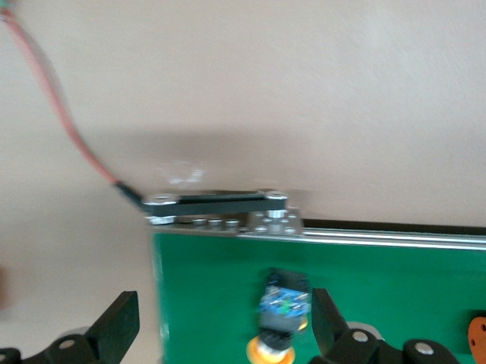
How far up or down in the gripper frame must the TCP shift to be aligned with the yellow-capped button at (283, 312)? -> Estimate: 50 mm down.
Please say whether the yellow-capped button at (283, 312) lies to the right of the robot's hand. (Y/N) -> Y
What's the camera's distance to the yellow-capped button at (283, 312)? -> Roughly 243 mm from the viewpoint.
